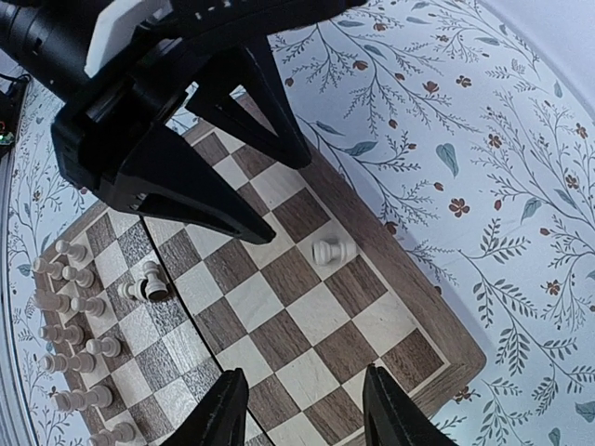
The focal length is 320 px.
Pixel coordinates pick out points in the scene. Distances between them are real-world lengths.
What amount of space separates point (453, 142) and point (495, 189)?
54mm

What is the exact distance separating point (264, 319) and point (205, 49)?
164 mm

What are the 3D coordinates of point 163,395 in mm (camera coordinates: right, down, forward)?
(-96, 123, 186)

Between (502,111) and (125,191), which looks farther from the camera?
(502,111)

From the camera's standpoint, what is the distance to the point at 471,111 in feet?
0.84

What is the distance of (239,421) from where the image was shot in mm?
88

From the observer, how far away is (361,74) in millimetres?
286

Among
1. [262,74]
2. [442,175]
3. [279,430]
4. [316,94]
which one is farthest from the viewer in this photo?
[316,94]

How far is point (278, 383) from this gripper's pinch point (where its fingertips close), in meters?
0.10

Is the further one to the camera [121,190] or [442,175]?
[442,175]

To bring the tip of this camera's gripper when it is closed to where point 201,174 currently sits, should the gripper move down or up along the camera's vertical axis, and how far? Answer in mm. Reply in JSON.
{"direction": "up", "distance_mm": 69}

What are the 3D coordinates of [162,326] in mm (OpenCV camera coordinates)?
(-97, 76, 203)

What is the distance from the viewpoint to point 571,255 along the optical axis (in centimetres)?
20.0

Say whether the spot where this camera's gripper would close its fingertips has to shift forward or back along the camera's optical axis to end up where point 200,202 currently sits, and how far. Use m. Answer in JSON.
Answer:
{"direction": "forward", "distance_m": 0.020}

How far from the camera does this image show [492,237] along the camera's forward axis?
21.7 cm

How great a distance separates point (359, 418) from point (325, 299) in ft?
0.26

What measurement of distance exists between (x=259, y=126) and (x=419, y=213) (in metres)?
0.14

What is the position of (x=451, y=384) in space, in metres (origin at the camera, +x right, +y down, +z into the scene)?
(0.096, 0.103, 0.166)

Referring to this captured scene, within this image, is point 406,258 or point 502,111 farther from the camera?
point 502,111

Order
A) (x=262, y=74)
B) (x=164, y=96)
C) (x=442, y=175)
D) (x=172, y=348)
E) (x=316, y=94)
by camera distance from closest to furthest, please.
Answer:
1. (x=164, y=96)
2. (x=262, y=74)
3. (x=172, y=348)
4. (x=442, y=175)
5. (x=316, y=94)

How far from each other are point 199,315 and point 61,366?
0.12 metres

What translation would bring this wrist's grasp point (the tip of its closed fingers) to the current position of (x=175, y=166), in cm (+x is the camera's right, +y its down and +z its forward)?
(-4.4, -7.1, 1.0)

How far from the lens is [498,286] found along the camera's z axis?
0.20 metres

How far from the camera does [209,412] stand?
68 millimetres

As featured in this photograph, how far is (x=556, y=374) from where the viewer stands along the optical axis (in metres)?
0.17

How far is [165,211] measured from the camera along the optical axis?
0.14 m

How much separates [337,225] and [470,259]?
10.8 centimetres
